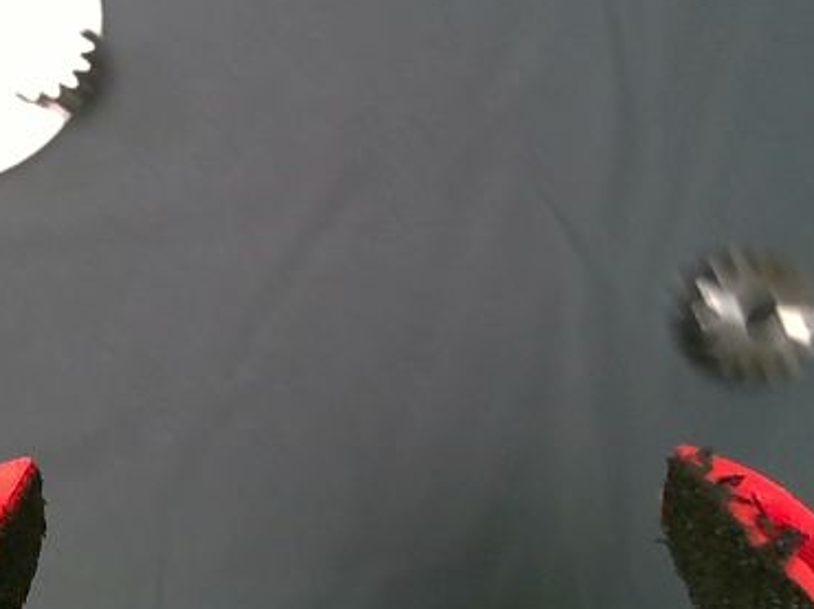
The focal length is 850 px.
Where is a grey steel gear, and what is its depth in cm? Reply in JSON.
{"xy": [753, 326], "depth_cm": 34.8}
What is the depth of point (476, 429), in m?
0.35
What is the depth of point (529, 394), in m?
0.35
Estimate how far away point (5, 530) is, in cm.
8.4
